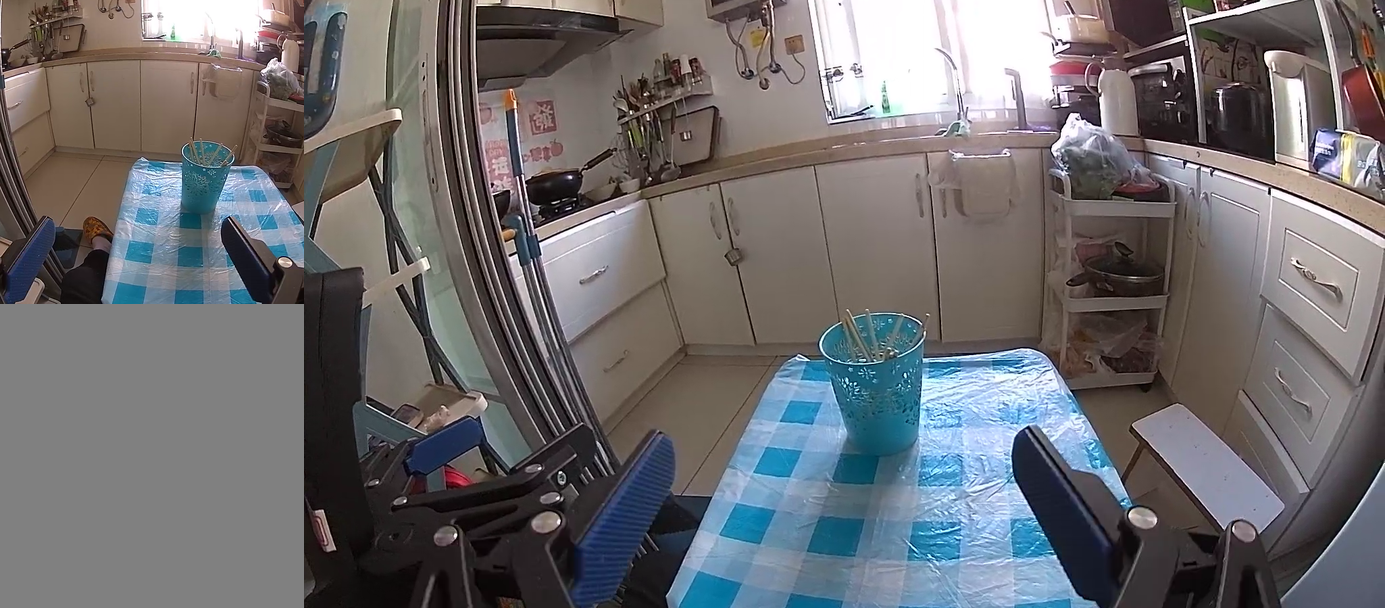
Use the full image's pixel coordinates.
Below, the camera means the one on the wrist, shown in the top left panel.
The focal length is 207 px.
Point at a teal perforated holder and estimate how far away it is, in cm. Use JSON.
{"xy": [205, 178], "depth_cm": 45.4}
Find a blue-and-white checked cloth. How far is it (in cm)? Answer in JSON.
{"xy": [188, 260], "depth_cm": 40.0}
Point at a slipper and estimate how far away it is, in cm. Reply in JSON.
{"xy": [98, 227], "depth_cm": 92.4}
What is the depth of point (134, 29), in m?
1.57
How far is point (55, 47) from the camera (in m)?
1.60
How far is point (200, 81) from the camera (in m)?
1.21
